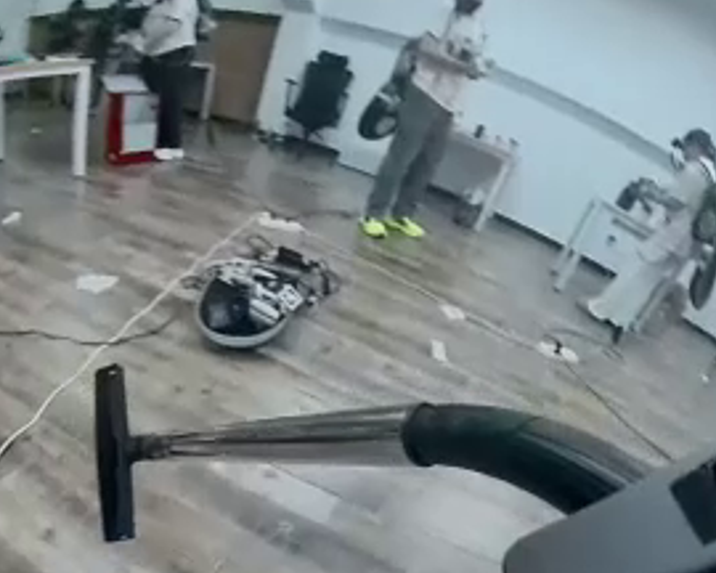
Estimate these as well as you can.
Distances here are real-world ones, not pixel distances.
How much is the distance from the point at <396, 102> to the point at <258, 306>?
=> Looks like 2.0 m.
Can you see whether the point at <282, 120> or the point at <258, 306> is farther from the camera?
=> The point at <282, 120> is the farther one.
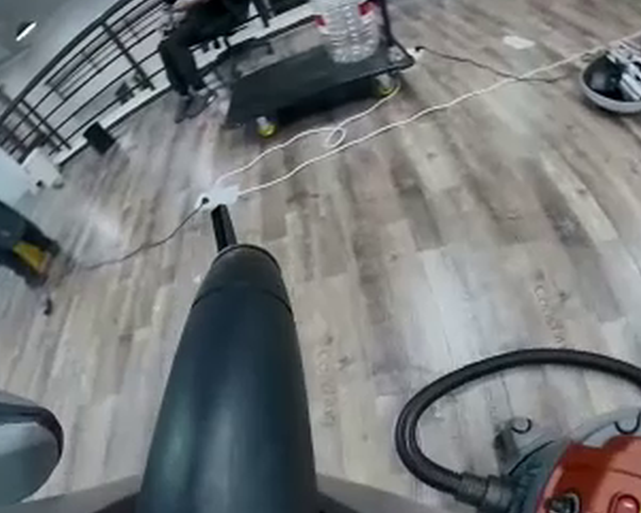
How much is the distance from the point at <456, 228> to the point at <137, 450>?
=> Looks like 1.3 m.
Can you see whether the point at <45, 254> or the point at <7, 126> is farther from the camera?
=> The point at <7, 126> is the farther one.
